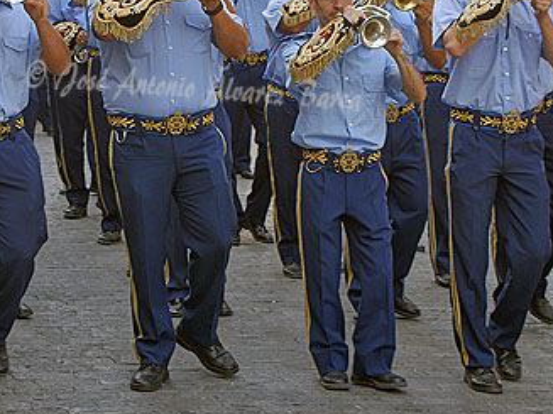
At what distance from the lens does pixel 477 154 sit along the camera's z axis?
6850mm

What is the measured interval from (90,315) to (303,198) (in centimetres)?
189

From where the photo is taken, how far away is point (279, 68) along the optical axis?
300 inches

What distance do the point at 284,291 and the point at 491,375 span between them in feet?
7.42

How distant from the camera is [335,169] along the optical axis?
264 inches

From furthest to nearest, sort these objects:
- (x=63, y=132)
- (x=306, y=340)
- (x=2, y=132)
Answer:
(x=63, y=132) → (x=306, y=340) → (x=2, y=132)

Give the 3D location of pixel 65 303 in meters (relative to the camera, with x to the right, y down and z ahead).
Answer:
(-1.21, 0.55, 8.44)

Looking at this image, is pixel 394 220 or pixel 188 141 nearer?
pixel 188 141

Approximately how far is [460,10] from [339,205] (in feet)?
3.88

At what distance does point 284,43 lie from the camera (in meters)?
7.39

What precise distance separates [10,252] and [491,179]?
7.29 ft

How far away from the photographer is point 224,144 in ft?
22.7

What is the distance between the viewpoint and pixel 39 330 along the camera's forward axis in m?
7.81

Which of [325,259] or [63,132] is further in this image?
[63,132]

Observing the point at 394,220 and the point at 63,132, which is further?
the point at 63,132

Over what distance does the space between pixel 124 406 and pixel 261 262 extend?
3349 mm

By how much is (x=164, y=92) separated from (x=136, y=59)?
20 centimetres

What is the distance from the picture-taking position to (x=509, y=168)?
6.86m

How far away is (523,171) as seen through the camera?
22.6ft

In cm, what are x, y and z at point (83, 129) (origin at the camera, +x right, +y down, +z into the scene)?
(-147, -59, 1120)

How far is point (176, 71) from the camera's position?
21.9 ft

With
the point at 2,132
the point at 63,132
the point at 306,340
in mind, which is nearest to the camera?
the point at 2,132

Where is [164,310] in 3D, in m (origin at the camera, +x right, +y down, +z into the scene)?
(-0.52, 0.48, 6.84)
